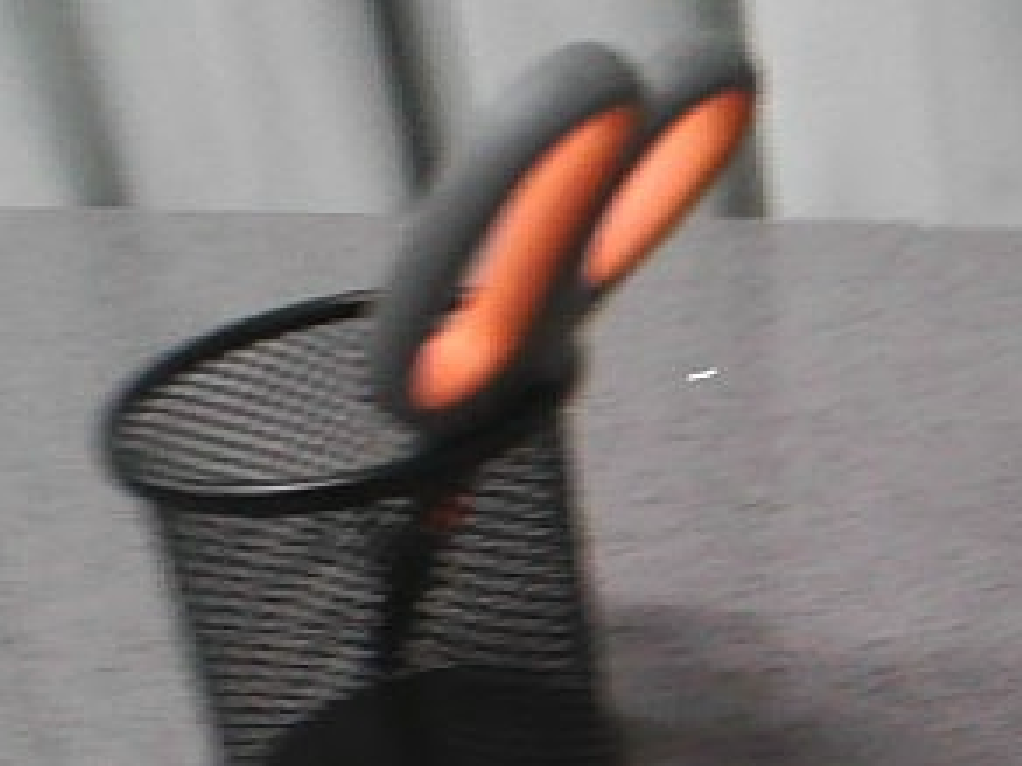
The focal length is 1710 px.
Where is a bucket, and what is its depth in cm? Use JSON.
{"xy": [372, 606], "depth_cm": 29.4}
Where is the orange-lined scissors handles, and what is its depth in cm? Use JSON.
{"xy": [558, 229], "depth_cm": 25.9}
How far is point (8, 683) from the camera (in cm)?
41.7
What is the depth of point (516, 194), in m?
0.24
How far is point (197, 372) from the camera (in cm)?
34.1
